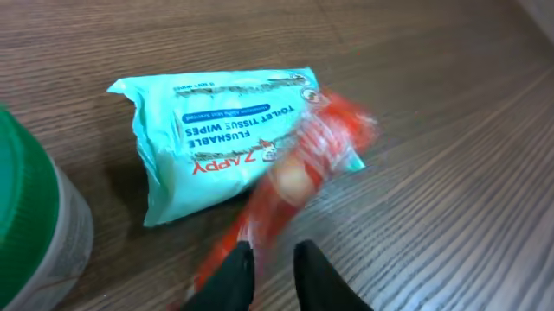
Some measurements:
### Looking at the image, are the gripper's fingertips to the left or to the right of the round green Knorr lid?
right

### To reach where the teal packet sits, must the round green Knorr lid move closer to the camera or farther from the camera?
farther

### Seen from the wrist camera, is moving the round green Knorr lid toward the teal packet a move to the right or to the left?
right

